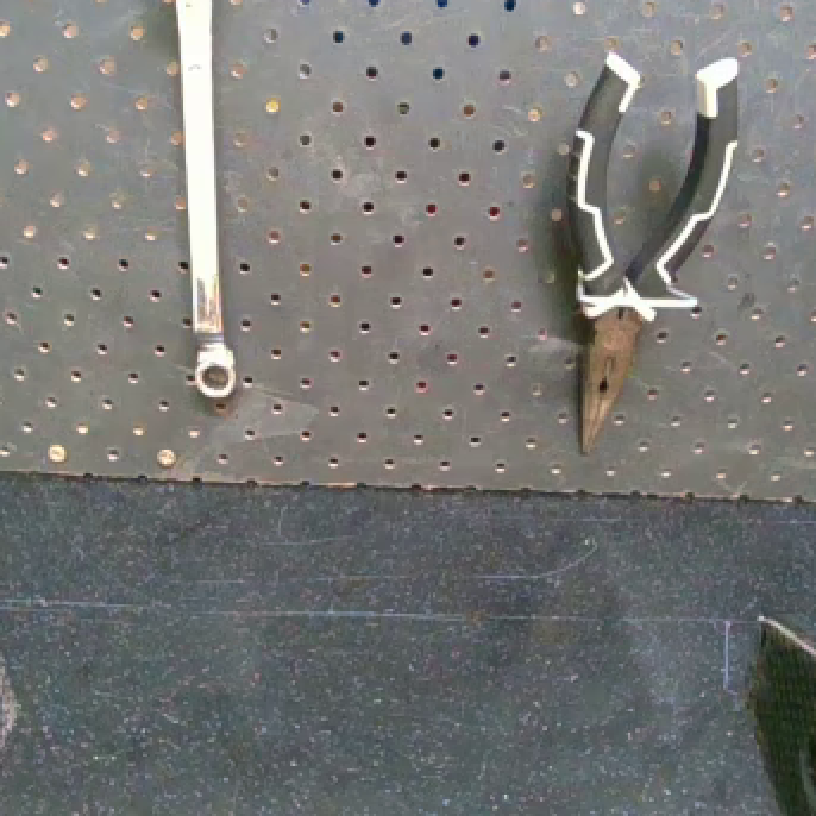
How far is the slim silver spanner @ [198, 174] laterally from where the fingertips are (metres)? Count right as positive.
-0.081

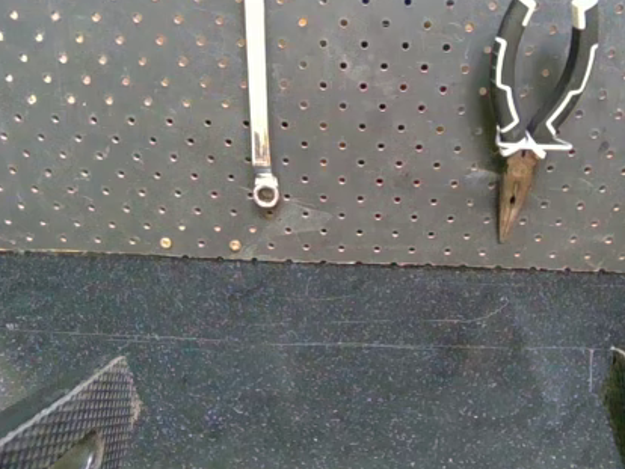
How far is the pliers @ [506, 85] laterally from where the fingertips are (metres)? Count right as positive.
+0.074

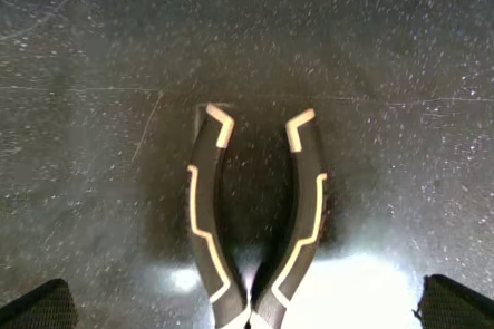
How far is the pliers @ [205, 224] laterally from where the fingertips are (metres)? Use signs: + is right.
-0.017

